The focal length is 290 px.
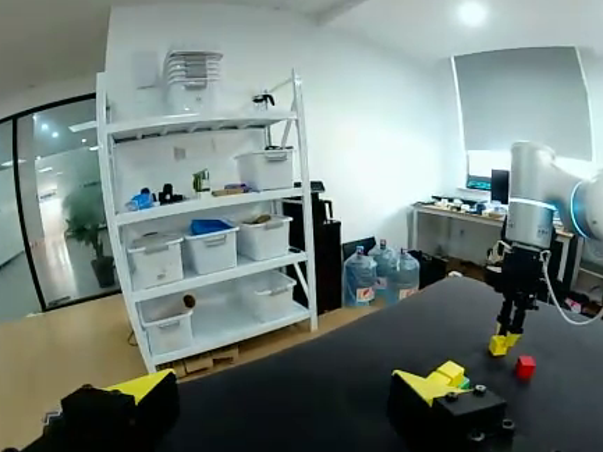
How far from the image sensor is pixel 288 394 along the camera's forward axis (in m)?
0.419

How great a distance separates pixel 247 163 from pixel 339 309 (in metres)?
1.324

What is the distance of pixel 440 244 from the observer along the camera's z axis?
328.1cm

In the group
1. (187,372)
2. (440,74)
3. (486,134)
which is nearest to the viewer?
(187,372)

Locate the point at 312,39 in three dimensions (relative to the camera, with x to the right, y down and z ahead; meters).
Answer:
(0.124, -1.654, 2.206)

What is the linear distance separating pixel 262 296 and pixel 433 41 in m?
3.163

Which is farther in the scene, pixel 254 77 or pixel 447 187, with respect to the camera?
pixel 447 187

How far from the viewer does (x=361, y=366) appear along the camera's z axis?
0.484m

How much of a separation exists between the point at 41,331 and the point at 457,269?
4.391m

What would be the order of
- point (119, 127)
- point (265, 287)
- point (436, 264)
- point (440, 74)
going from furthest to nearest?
point (440, 74) → point (436, 264) → point (265, 287) → point (119, 127)

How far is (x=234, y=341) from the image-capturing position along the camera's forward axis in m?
1.633

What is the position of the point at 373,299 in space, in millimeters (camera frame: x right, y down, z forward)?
(609, 600, 2336)

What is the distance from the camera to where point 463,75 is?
2.830 metres

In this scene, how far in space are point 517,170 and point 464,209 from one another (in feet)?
7.422

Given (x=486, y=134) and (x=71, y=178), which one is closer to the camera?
(x=71, y=178)

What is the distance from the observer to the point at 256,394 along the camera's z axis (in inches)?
16.52

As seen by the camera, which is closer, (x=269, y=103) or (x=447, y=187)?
(x=269, y=103)

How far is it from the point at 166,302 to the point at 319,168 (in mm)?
1549

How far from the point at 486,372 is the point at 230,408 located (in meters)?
0.459

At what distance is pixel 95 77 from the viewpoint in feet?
7.152

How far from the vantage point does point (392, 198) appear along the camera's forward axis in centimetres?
284.4

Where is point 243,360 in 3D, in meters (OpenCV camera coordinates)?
(-0.354, 0.819, 1.629)

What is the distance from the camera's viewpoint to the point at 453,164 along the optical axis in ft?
10.751
